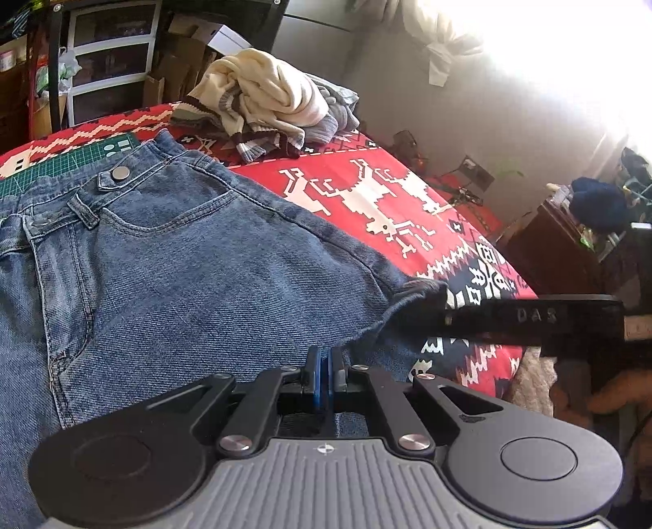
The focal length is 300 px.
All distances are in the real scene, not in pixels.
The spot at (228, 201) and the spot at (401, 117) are 1.406 meters apart.
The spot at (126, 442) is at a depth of 0.049 meters.
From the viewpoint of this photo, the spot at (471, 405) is 0.075 meters away.
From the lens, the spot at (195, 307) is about 0.175 meters away.
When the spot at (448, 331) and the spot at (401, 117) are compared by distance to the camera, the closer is the spot at (448, 331).
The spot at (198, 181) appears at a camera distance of 0.248 meters.
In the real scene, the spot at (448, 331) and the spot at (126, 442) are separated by 0.177 meters, point to point.
